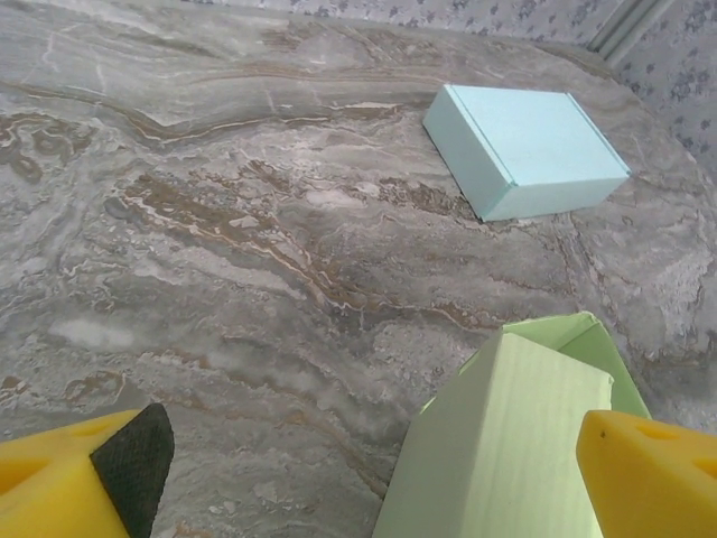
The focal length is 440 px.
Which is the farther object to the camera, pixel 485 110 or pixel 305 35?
pixel 305 35

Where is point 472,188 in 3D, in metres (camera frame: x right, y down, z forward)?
(0.082, -0.061, 0.333)

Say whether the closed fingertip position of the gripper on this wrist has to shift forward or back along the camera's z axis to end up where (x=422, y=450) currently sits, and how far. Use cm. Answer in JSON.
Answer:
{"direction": "forward", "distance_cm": 8.3}

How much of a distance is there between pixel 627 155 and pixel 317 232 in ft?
1.317

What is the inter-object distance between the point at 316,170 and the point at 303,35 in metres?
0.160

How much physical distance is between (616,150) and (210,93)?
427mm

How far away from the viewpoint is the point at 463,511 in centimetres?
11.3

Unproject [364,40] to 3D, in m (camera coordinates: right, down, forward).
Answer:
(0.001, -0.215, 0.412)

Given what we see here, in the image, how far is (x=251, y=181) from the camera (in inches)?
10.79

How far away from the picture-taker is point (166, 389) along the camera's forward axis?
194mm

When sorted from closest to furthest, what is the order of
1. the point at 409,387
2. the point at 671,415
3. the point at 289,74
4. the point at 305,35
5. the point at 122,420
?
the point at 122,420 < the point at 409,387 < the point at 671,415 < the point at 289,74 < the point at 305,35

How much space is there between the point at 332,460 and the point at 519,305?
169mm

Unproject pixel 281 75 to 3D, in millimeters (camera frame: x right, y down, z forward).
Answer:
(-64, -151, 340)

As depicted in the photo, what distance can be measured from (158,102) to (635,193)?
0.445 meters

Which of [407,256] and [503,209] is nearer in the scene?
[407,256]

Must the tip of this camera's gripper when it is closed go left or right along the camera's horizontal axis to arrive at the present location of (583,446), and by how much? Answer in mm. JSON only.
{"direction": "right", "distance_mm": 45}

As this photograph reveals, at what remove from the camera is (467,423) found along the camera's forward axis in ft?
0.453

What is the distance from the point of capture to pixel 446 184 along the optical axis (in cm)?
34.2

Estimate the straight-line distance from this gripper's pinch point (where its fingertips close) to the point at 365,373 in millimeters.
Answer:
142

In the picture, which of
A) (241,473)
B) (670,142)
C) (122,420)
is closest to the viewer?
(122,420)

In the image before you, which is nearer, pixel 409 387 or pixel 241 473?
pixel 241 473

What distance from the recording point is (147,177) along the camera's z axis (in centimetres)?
24.8

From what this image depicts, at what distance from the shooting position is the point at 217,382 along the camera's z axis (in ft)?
0.669

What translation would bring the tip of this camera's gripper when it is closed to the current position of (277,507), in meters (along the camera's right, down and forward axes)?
(-0.038, 0.066, 0.093)

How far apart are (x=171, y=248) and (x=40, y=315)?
2.56 inches

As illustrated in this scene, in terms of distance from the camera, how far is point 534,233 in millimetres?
351

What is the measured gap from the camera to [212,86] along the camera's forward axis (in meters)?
0.305
